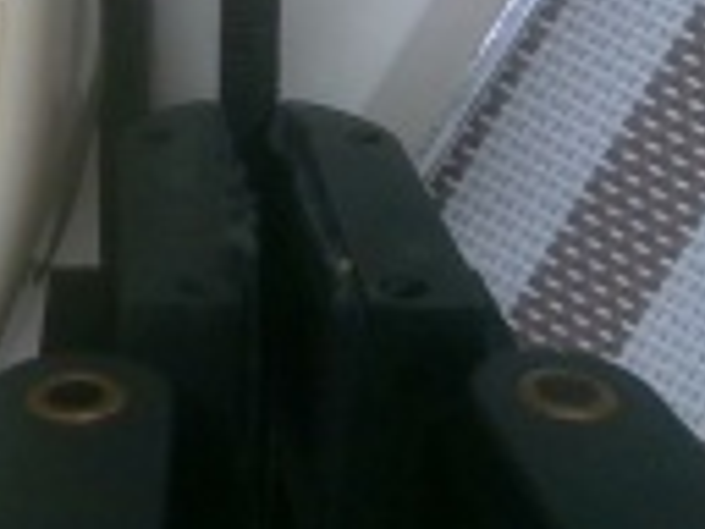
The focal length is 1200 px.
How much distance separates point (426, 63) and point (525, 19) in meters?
0.018

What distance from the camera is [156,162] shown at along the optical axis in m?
0.089

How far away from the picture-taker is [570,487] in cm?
6.6

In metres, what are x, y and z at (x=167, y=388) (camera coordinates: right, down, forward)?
(-0.011, 0.007, 0.070)

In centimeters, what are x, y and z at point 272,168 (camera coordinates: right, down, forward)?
(-0.6, -0.7, 9.3)

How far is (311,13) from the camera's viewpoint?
0.126 m

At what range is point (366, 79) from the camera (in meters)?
0.127

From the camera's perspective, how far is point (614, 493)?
6.6cm

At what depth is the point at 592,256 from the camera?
0.131 m

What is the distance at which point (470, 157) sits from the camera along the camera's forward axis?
5.12 inches

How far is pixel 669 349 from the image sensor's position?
0.132m

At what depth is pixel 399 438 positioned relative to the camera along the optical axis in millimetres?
76

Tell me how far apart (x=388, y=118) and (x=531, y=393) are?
5.9 cm

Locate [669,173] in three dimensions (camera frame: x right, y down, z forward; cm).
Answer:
(3.1, -1.0, 12.9)
